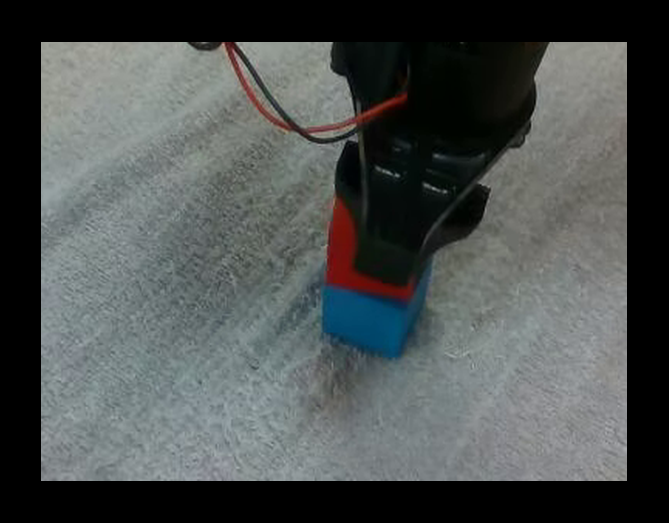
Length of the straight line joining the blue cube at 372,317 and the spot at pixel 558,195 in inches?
6
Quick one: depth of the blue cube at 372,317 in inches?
17
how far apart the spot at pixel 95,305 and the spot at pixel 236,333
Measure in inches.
3
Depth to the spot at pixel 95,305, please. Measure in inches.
18
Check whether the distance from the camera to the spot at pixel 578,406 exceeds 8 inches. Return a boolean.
True
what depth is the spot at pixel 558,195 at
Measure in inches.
21
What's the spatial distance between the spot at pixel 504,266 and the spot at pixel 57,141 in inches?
10
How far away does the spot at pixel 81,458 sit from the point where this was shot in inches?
16
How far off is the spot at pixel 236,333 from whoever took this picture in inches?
18
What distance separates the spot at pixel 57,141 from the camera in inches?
21
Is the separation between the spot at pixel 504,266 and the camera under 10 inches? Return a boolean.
False
